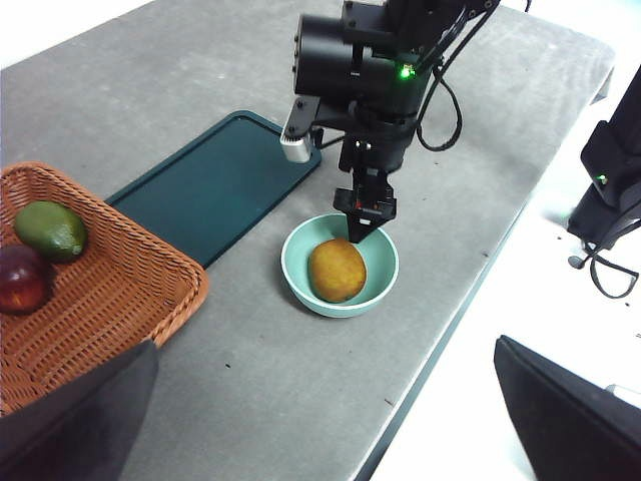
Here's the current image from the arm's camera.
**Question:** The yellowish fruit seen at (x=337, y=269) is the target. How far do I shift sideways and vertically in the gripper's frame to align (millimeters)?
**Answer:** 8 right, 121 down

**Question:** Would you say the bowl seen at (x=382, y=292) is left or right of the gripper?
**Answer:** right

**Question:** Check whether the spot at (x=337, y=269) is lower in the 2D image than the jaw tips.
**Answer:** no

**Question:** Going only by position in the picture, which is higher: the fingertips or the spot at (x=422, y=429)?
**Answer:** the fingertips

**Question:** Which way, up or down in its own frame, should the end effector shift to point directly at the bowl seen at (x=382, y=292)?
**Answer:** down

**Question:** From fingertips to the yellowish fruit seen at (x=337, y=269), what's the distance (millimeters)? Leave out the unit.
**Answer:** 347

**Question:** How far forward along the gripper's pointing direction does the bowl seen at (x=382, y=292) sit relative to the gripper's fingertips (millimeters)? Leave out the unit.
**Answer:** 303

